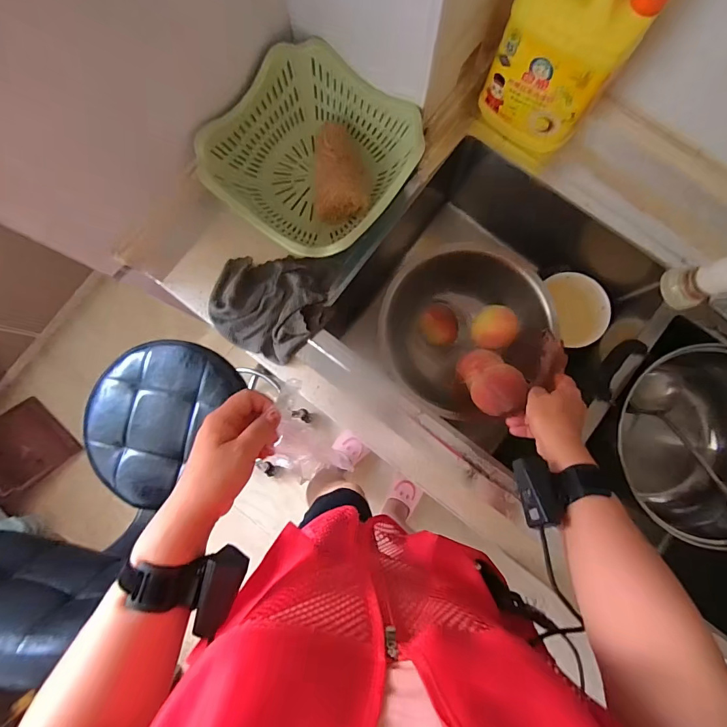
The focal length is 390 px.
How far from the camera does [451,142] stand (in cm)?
61.0

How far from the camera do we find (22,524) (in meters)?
1.24

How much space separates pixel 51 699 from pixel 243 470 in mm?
213

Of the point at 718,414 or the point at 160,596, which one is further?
the point at 718,414

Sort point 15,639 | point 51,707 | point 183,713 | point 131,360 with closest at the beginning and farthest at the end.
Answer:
point 183,713 → point 51,707 → point 15,639 → point 131,360

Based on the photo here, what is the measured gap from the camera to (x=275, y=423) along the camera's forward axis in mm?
392

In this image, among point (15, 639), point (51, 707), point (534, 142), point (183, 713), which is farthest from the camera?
point (534, 142)

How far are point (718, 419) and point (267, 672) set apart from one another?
77.7 cm

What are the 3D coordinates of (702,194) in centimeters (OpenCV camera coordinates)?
(50.8, -25.3, 59.0)

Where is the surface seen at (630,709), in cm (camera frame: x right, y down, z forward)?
(19.6, 25.4, 28.9)

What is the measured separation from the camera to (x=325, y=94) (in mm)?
576

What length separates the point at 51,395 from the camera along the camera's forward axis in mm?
1437

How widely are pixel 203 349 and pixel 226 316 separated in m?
0.26

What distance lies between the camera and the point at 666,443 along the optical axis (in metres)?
0.71

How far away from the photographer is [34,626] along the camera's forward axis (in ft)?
1.57

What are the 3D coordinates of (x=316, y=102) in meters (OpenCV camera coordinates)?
(-0.071, -0.389, 0.588)

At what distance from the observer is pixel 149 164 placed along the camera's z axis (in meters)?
0.55

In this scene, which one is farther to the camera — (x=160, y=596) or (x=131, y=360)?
(x=131, y=360)

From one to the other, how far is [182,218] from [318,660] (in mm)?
593

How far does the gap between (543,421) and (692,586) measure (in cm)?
41.9

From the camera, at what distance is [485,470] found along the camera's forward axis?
1.816 ft

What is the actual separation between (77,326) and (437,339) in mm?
1376

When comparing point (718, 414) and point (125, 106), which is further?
point (718, 414)
